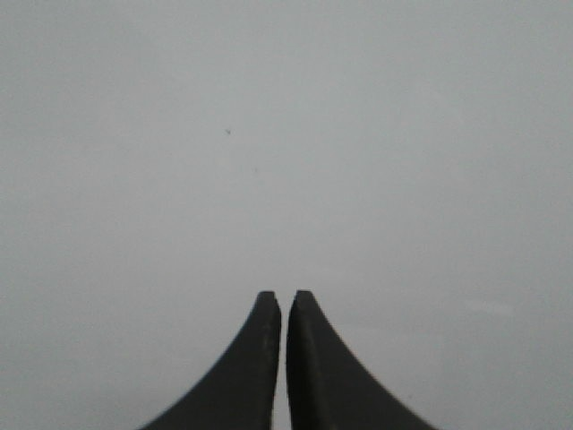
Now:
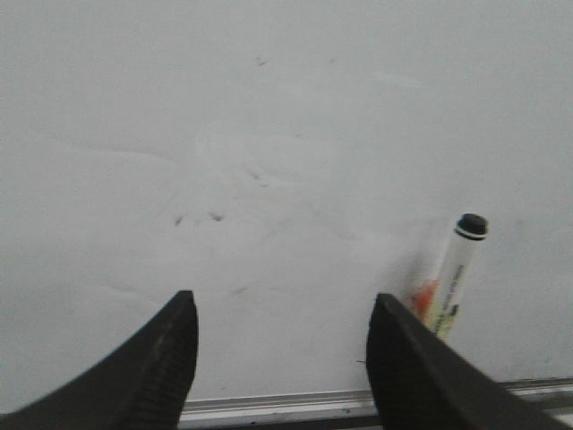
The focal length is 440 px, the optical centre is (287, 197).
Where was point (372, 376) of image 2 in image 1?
on the gripper
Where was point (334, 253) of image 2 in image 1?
out of view
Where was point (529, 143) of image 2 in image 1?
out of view
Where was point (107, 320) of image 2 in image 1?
out of view
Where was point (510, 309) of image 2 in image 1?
out of view
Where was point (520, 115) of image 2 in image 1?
out of view
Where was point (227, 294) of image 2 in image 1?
out of view
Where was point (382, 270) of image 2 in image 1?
out of view
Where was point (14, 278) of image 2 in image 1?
out of view
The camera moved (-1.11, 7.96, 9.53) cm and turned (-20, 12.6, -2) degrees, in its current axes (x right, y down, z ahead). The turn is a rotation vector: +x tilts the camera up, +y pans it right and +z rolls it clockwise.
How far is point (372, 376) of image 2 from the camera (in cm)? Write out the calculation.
Same point in image 1: it moves with the camera, so can't triangulate
Estimated depth ≈ 10.9 cm
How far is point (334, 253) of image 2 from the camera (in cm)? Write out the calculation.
Same point in image 1: out of view, so can't triangulate
Estimated depth ≈ 23.1 cm
